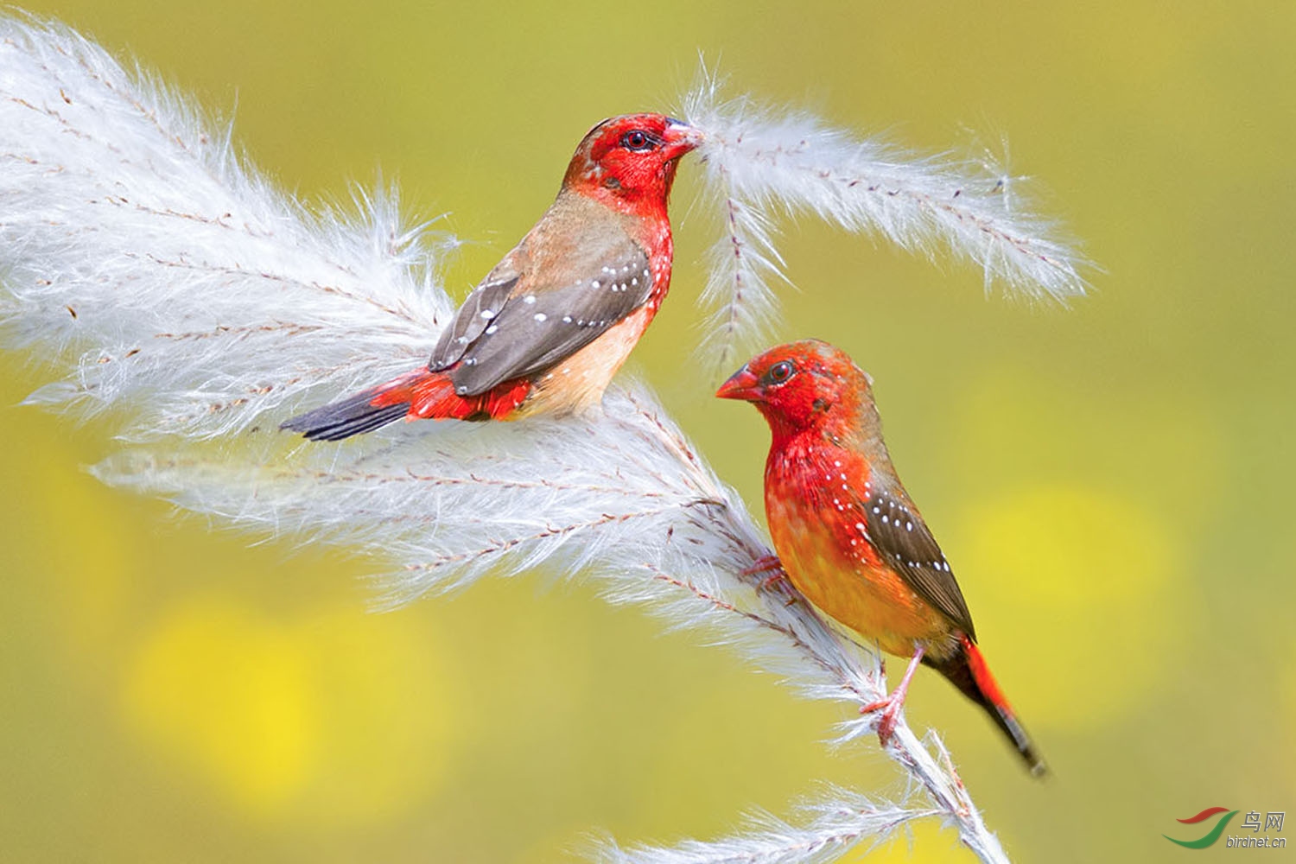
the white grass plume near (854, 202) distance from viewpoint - 0.369 m
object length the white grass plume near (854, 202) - 0.070 m
